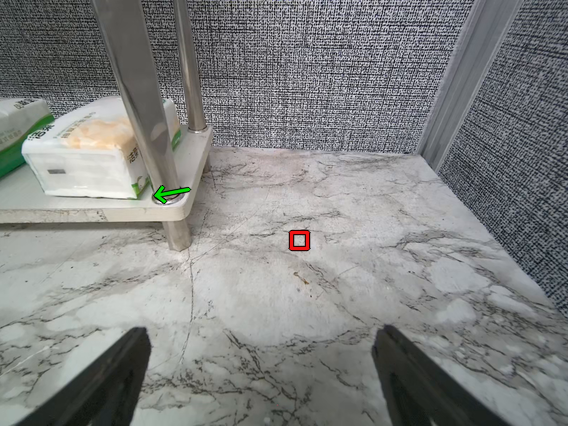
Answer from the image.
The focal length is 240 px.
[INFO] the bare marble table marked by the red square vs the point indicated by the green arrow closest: The point indicated by the green arrow.
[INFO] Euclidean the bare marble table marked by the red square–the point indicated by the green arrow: 16.1 centimeters.
